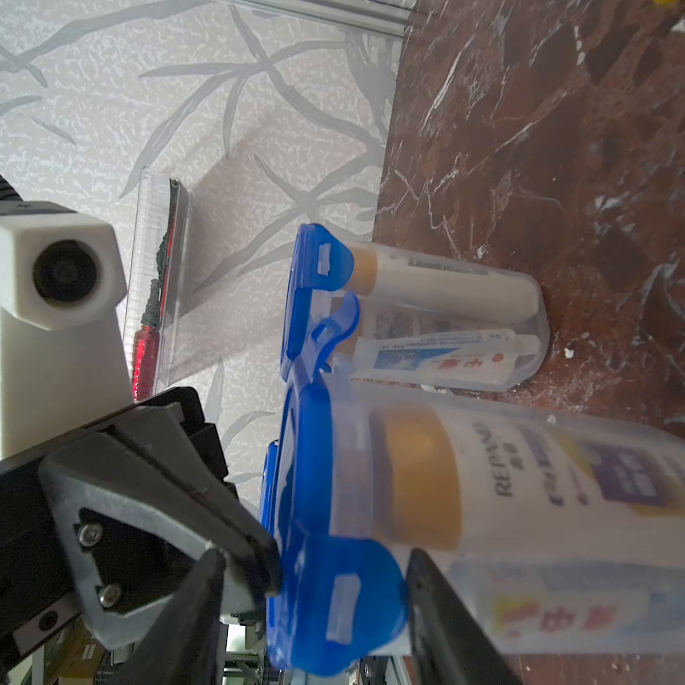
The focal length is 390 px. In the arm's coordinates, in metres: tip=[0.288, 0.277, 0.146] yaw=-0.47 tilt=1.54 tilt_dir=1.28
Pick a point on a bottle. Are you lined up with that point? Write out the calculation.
Bottle: at (576, 492)
Spot straight below the gripper: (512, 585)
Offset right in the image ≈ 0.017 m
Offset up in the image ≈ 0.018 m
Image right, in the arm's axes = (cos(yaw), sin(yaw)) = (cos(-0.47), sin(-0.47)) = (0.892, -0.453)
Image up, in the arm's axes = (-sin(yaw), cos(yaw)) = (0.453, 0.892)
Move = offset right * image right + offset up * image up = 0.017 * (0.892, -0.453) + 0.018 * (0.453, 0.892) = (0.023, 0.008) m
Goal = tip + move = (0.288, 0.277) + (0.023, 0.008) = (0.311, 0.285) m
Distance to move = sqrt(0.023^2 + 0.008^2) = 0.024 m
Lined up (within 0.02 m)? 0.024 >= 0.02, so no
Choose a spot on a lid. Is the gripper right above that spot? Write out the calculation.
Lid: at (301, 467)
Spot straight below the gripper: (512, 585)
Offset right in the image ≈ 0.018 m (as if seen from straight overhead; perspective puts the point's pixel left of the landing spot)
Offset up in the image ≈ 0.014 m
Image right, in the arm's axes = (cos(yaw), sin(yaw)) = (cos(-0.47), sin(-0.47)) = (0.892, -0.453)
Image up, in the arm's axes = (-sin(yaw), cos(yaw)) = (0.453, 0.892)
Move = offset right * image right + offset up * image up = 0.018 * (0.892, -0.453) + 0.014 * (0.453, 0.892) = (0.022, 0.004) m
Goal = tip + move = (0.288, 0.277) + (0.022, 0.004) = (0.310, 0.281) m
Distance to move = sqrt(0.022^2 + 0.004^2) = 0.022 m
Lined up (within 0.02 m)? 0.022 >= 0.02, so no
